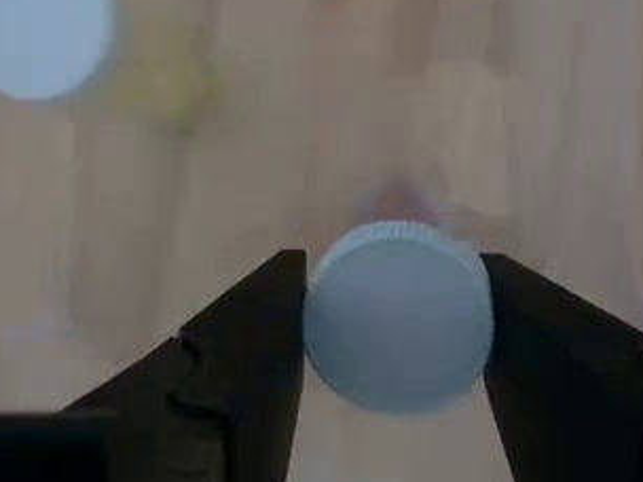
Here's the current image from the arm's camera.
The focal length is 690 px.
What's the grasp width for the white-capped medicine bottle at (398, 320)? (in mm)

24

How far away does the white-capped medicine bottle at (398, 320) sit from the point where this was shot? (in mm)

89

